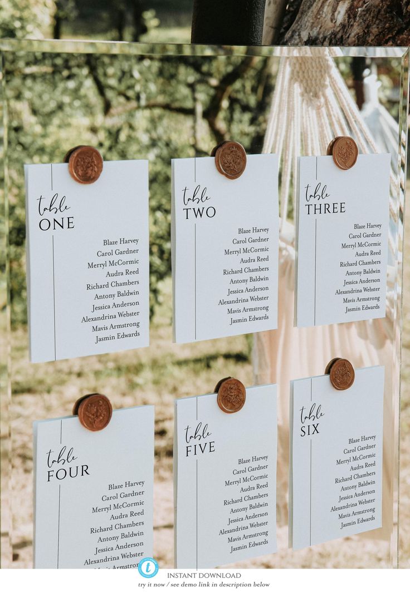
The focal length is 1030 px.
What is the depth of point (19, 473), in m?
0.865
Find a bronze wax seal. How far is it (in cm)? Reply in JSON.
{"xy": [230, 159], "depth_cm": 89.5}
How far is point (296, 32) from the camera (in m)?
1.132
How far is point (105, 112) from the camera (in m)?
0.855
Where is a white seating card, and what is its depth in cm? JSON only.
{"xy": [87, 260], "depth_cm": 85.3}
